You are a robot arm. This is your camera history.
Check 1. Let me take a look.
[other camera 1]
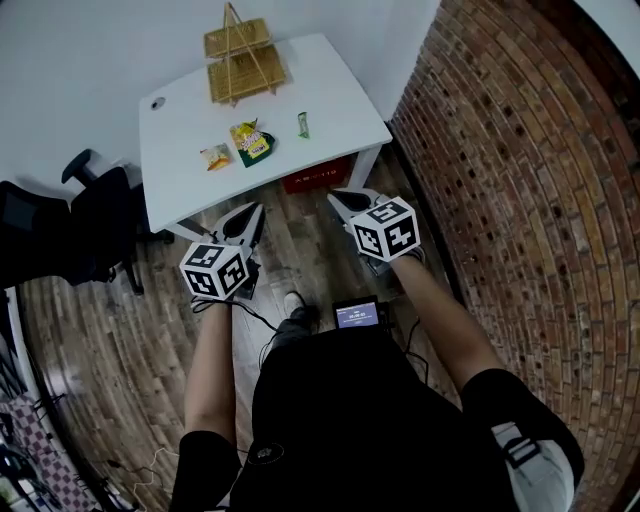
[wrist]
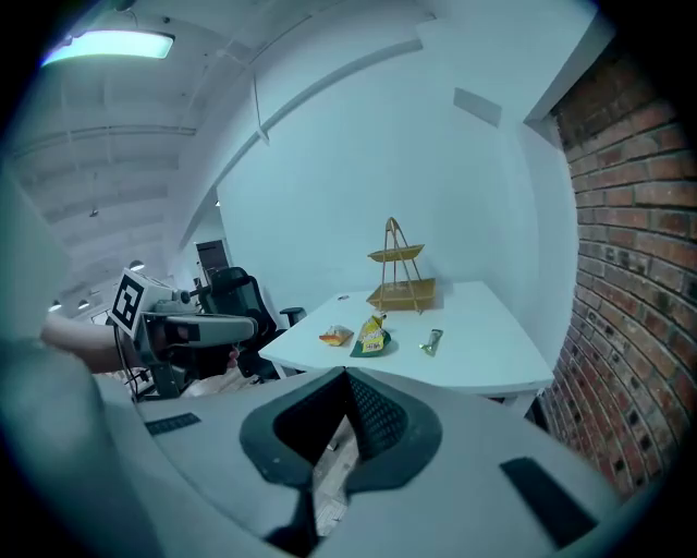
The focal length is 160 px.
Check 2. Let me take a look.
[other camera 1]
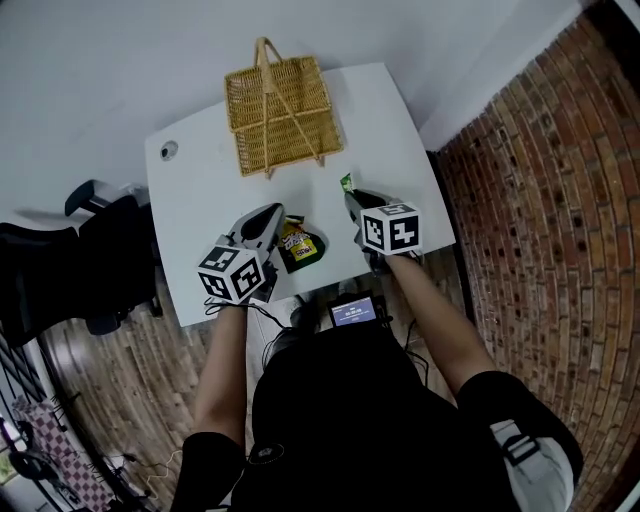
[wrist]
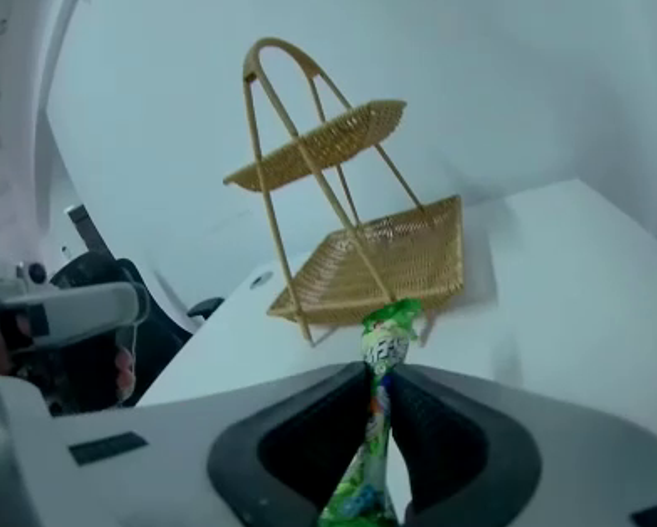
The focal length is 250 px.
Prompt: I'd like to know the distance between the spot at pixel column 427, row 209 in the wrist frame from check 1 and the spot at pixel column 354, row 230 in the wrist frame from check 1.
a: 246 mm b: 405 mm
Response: b

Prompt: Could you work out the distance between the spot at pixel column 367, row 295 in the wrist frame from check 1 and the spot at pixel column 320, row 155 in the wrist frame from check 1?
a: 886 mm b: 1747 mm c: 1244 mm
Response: a

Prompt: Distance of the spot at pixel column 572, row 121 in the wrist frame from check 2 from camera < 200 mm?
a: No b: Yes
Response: a

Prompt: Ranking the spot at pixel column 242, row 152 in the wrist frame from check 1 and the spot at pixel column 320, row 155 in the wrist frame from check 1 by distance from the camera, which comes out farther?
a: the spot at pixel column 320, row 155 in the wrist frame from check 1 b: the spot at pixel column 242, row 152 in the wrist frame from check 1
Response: b

